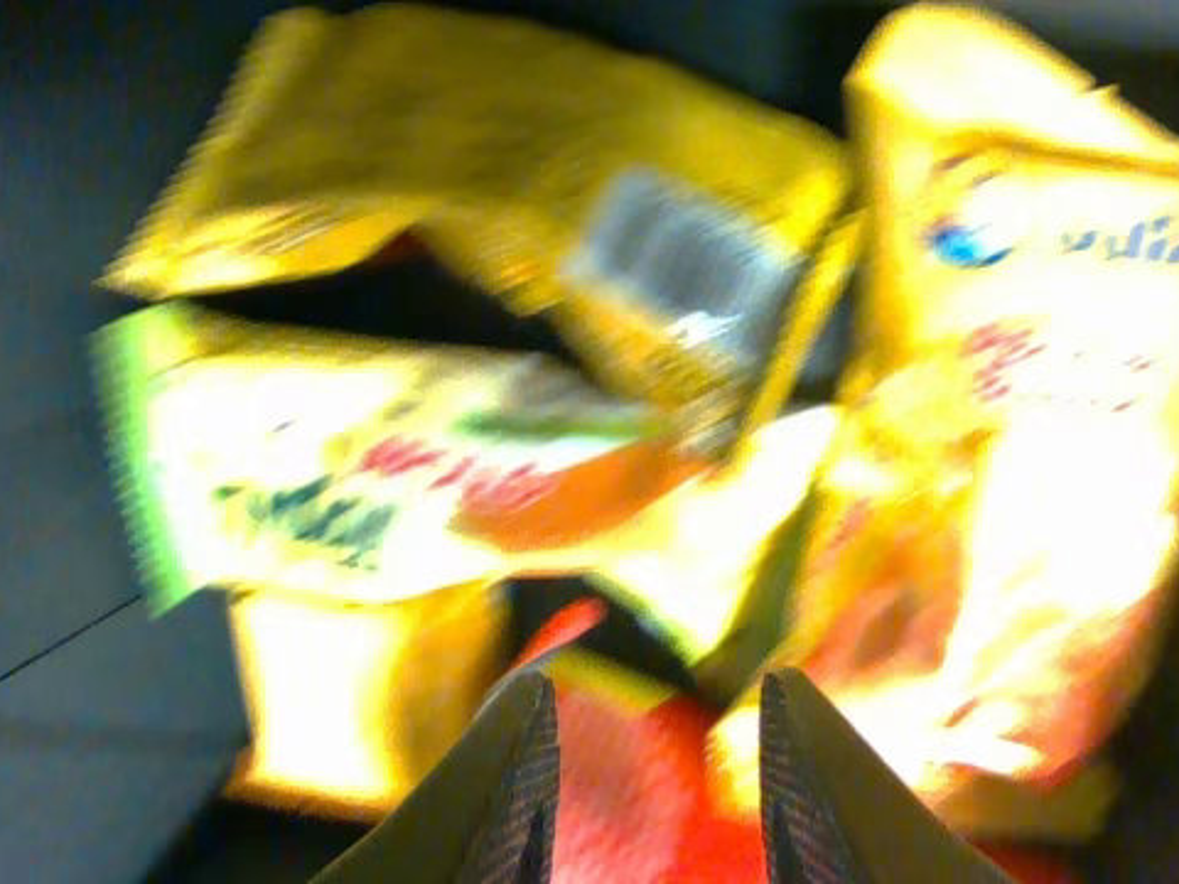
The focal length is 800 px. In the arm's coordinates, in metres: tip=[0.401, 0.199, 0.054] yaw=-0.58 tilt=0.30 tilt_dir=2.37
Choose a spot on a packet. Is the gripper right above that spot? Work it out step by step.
Packet: pixel (622, 195)
Spot straight below the gripper: (721, 570)
Gap right in the image ≈ -0.013 m
Gap up in the image ≈ 0.058 m
Image right, in the arm's axes = (cos(yaw), sin(yaw)) = (cos(-0.58), sin(-0.58)) = (0.836, -0.548)
Image up, in the arm's axes = (-sin(yaw), cos(yaw)) = (0.548, 0.836)
Move = gap right * image right + gap up * image up = -0.013 * (0.836, -0.548) + 0.058 * (0.548, 0.836) = (0.021, 0.056) m
New position = tip + move = (0.401, 0.199) + (0.021, 0.056) = (0.422, 0.255) m
Length of the move = sqrt(0.021^2 + 0.056^2) = 0.060 m
Lined up (within 0.02 m)? 0.060 >= 0.02, so no
